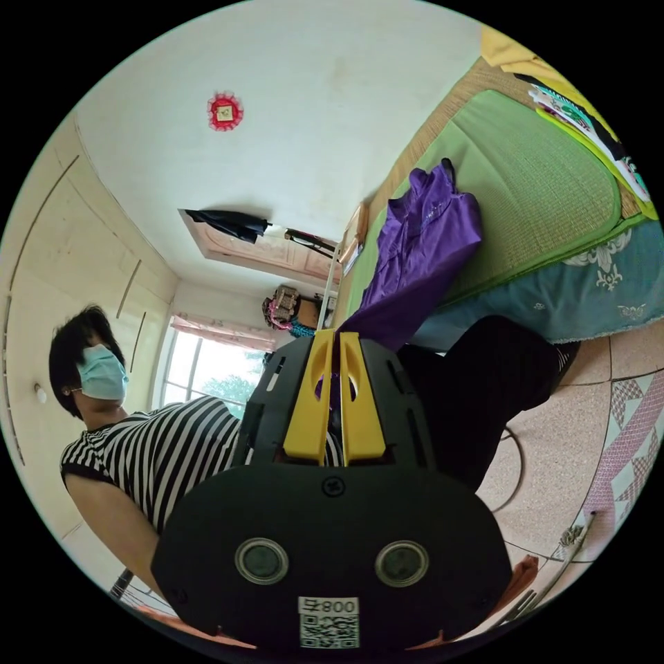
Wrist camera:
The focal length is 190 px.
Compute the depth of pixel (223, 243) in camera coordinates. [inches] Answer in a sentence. The camera is separated from pixel (223, 243) by 78.1 in.
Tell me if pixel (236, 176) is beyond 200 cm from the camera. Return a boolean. false
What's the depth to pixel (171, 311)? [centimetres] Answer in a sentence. Pixel (171, 311) lies at roughly 277.2 cm from the camera.
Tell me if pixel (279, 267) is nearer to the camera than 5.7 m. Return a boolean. true
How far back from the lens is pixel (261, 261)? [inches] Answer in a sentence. In this image, the depth of pixel (261, 261) is roughly 92.7 in.
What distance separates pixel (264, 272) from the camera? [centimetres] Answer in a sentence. Pixel (264, 272) sits 243.4 cm from the camera.
